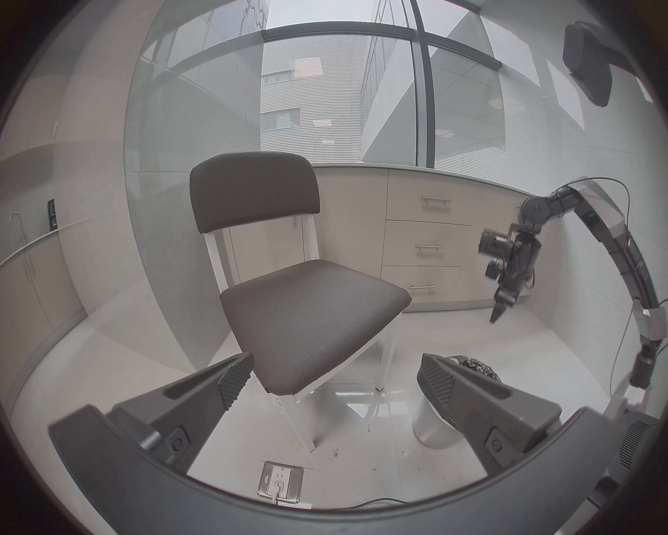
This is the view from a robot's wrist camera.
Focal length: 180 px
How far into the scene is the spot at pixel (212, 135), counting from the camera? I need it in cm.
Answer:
61.0 centimeters
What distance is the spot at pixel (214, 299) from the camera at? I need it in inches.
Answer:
29.8 inches
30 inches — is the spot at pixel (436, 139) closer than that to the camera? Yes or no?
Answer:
No
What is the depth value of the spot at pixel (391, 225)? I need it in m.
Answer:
0.782 meters
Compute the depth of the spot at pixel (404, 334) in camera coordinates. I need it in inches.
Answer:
34.7 inches
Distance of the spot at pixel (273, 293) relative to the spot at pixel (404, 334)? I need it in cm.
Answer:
75.2 centimeters
